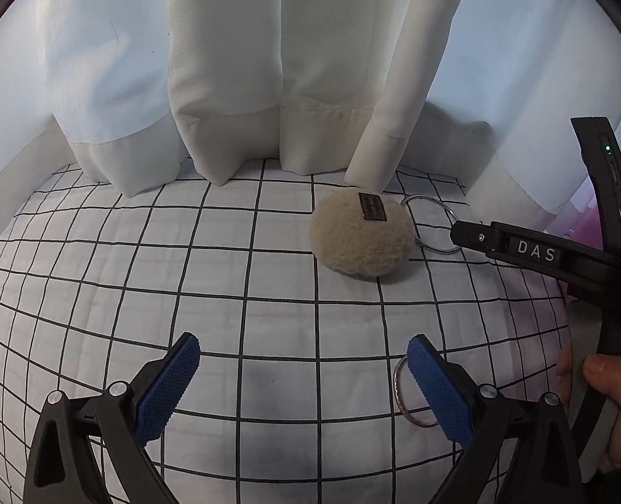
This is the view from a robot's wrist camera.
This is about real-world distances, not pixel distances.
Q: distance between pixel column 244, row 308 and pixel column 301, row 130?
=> The distance of pixel column 244, row 308 from pixel column 301, row 130 is about 15.2 cm.
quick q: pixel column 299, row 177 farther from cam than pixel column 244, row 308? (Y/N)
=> Y
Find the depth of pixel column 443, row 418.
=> The camera sees pixel column 443, row 418 at a depth of 6.7 cm.
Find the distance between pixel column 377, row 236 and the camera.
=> The distance from the camera to pixel column 377, row 236 is 16.3 cm.
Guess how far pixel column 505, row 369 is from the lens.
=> From the viewpoint of this photo, pixel column 505, row 369 is 15.6 cm away.
